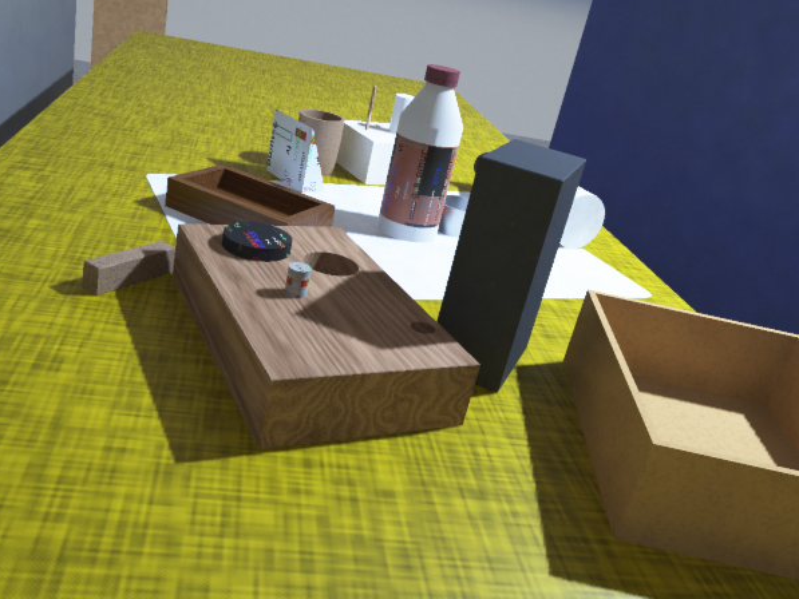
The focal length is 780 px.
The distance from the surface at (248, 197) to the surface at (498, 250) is 32.1 cm.
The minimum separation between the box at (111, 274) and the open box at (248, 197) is 9.6 cm.
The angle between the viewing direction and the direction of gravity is 66°.
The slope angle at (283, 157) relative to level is 90°.
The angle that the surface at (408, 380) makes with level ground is 90°.
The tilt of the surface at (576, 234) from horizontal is 90°.
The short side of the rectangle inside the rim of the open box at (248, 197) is 6.0 cm.
